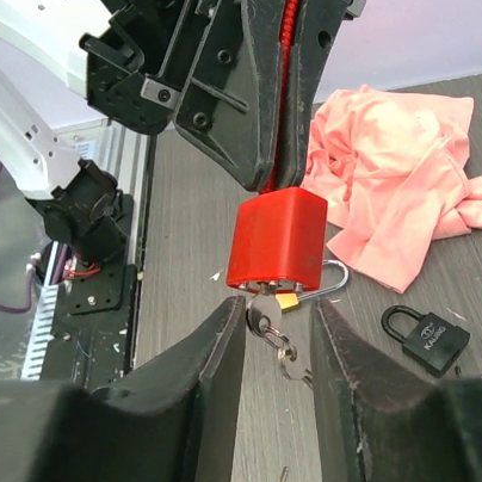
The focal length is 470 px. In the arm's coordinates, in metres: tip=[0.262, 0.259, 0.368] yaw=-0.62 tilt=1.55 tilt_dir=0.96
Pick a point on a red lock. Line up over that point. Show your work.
Red lock: at (278, 246)
Spot straight below the gripper: (276, 307)
Offset right in the image ≈ 0.003 m
Offset up in the image ≈ 0.012 m
Image right, in the arm's axes = (cos(yaw), sin(yaw)) = (cos(-0.62), sin(-0.62)) = (0.814, -0.581)
Image up, in the arm's axes = (-sin(yaw), cos(yaw)) = (0.581, 0.814)
Move = offset right × image right + offset up × image up = 0.003 × (0.814, -0.581) + 0.012 × (0.581, 0.814) = (0.009, 0.008) m
Target = tip + move = (0.262, 0.259) + (0.009, 0.008) = (0.271, 0.267) m
Distance to move = √(0.009² + 0.008²) = 0.012 m
Lined up before moving (within 0.02 m)? 0.012 < 0.02, so yes
